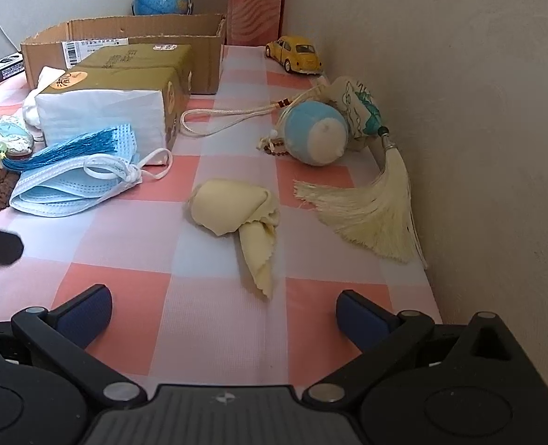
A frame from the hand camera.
the depth at the surface at 321,162, in centimeters? Digits only.
23.7

Can you see whether the surface at 192,266 or the surface at 81,111 is farther from the camera?
surface at 81,111

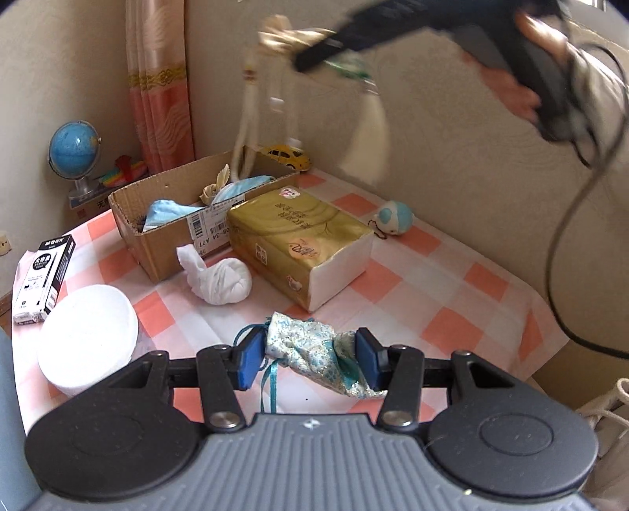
the depth at the surface at 201,52, in centimeters? Digits only.
61.7

Can you see whether the surface at 418,258 or the surface at 397,175 is farther from the camera?
surface at 397,175

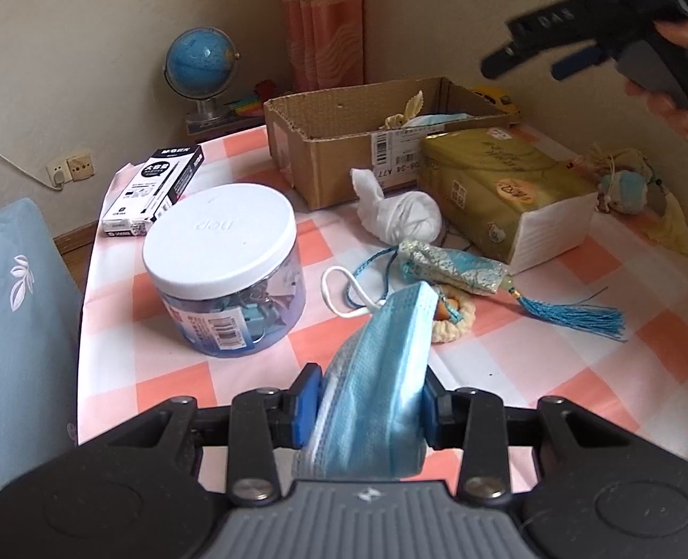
the depth at the surface at 65,178, in centimeters? Digits only.
107.2

Can you see whether the surface at 84,246 or the surface at 32,289 is farther from the camera?
surface at 84,246

